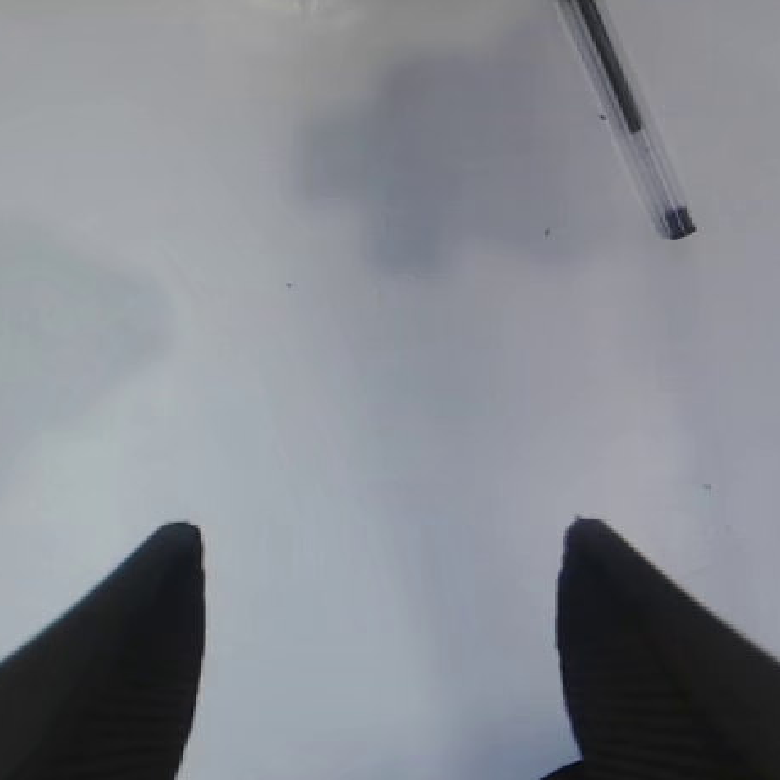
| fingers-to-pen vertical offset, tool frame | Up by 0.078 m. |
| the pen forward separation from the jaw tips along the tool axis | 0.182 m. |
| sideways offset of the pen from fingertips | Right by 0.065 m. |
